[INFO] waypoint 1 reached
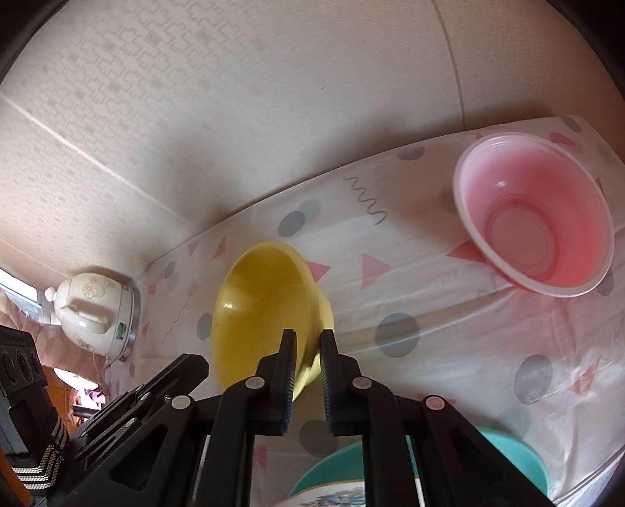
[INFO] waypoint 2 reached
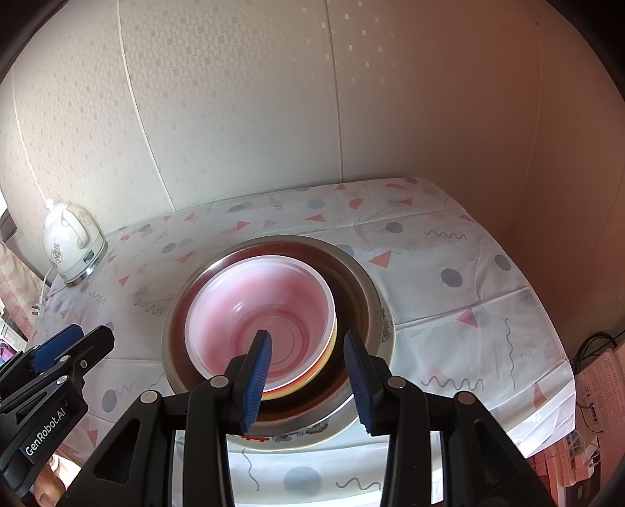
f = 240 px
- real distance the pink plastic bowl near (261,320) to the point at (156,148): 17 inches.
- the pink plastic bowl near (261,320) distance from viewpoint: 9 inches.
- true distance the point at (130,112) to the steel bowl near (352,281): 21 inches.
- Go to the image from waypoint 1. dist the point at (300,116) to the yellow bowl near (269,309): 7 inches.
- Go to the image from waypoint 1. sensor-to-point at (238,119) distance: 8 inches.
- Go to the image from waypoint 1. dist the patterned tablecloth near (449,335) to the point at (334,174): 7 inches.
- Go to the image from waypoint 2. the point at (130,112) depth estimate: 12 inches.
